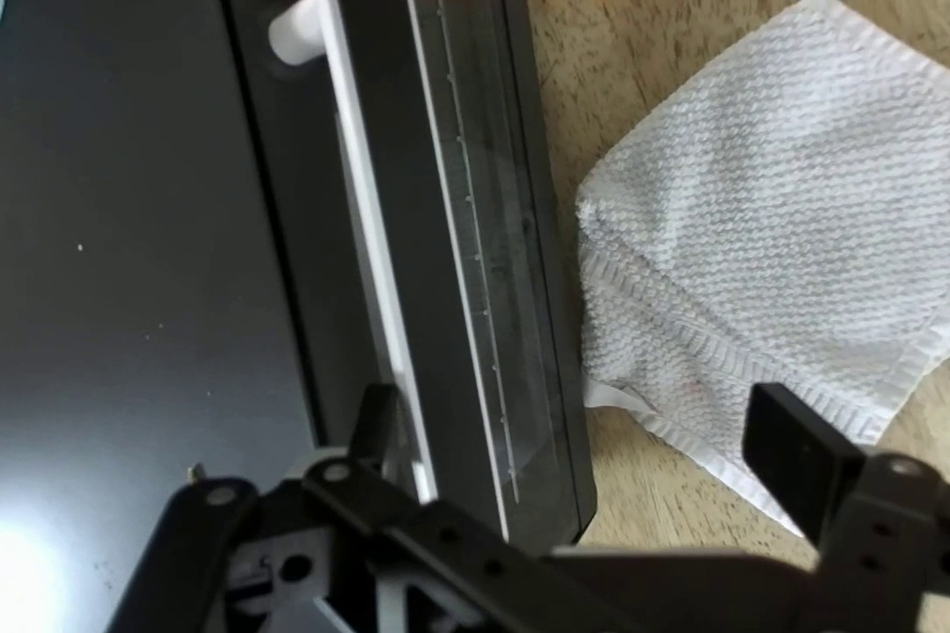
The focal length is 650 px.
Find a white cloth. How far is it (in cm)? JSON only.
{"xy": [795, 207], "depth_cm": 27.4}
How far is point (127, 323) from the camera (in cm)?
17.8
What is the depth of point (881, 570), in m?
0.083
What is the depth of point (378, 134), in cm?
13.3
